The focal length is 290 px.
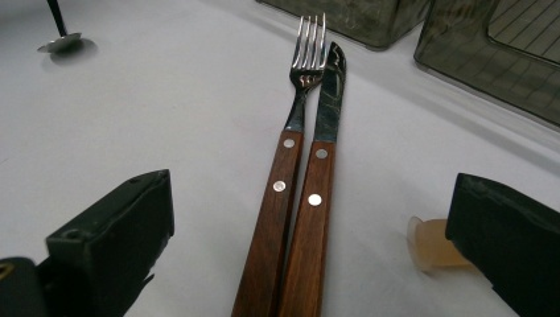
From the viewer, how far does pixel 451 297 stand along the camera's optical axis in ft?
0.36

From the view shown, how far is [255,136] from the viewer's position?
170 mm

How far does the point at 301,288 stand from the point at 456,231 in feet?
0.19

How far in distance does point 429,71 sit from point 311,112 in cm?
8.5

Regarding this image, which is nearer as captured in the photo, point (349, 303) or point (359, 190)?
point (349, 303)

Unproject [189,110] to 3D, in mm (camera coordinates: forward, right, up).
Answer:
(189, -60, 32)

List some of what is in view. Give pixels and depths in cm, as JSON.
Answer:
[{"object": "wood-handled fork", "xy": [288, 159], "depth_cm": 14.6}, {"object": "metal spoon", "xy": [62, 41], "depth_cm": 23.8}]

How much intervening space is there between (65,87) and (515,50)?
296 mm

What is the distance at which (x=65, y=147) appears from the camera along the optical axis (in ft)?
0.59

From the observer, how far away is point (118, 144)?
0.18 meters

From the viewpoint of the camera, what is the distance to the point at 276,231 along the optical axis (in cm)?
12.2

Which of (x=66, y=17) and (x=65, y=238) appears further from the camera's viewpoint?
(x=66, y=17)

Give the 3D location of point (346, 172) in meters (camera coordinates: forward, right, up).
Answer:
(0.149, 0.035, -0.007)

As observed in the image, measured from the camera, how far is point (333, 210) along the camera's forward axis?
0.14 meters

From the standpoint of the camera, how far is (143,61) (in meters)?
0.23

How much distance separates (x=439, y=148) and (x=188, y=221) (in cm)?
13.5

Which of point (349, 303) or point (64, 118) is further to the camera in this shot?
point (64, 118)

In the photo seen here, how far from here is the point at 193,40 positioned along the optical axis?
0.24 m
